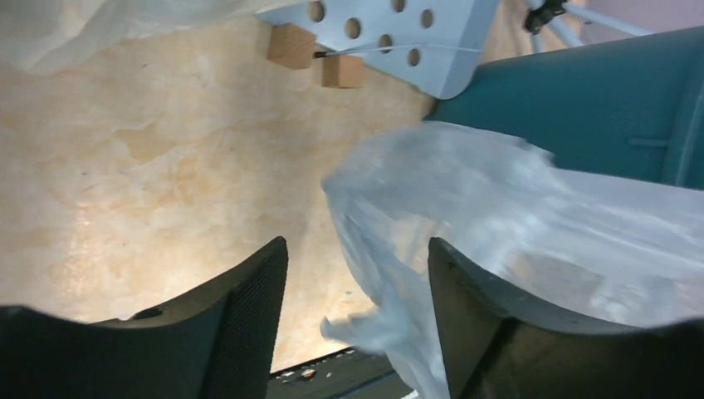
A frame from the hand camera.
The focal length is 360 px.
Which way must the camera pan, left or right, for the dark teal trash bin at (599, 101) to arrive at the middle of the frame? right
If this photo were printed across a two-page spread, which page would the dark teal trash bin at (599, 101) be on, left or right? right
